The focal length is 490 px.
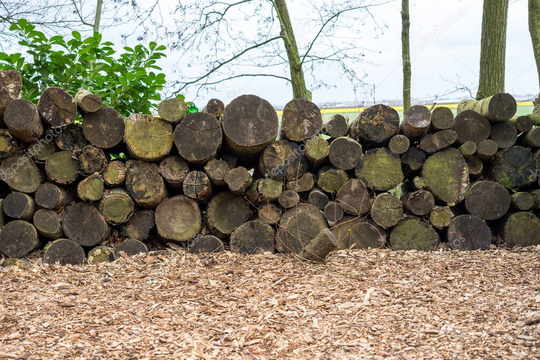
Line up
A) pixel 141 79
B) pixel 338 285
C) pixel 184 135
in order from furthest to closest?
pixel 141 79 > pixel 184 135 > pixel 338 285

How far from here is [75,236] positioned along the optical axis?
4.93 m

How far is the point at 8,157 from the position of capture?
194 inches

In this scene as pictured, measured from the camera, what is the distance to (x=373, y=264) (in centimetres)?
471

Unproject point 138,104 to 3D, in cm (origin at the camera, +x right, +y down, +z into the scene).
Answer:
(-159, -91, 598)

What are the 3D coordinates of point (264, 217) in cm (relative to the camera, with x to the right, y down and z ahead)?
(-6, 39, 505)

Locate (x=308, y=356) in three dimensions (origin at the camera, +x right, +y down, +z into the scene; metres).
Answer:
(0.24, 1.09, 3.06)

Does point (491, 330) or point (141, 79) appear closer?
point (491, 330)

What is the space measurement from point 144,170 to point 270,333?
7.62ft

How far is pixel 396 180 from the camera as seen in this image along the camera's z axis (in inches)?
204

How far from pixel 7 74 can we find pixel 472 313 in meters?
4.68

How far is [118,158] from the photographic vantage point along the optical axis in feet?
17.3

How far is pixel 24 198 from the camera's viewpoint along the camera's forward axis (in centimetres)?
483

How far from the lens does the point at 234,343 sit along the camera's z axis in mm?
3230

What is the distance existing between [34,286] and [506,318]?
3.82 meters

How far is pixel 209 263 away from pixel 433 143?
8.63ft

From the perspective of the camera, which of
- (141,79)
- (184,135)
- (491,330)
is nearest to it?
(491,330)

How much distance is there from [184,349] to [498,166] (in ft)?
13.0

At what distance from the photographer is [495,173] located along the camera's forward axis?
17.7 feet

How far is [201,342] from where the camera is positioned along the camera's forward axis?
3225mm

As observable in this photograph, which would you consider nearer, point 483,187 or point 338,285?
point 338,285

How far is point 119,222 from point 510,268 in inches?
148

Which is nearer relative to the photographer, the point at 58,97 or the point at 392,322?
the point at 392,322
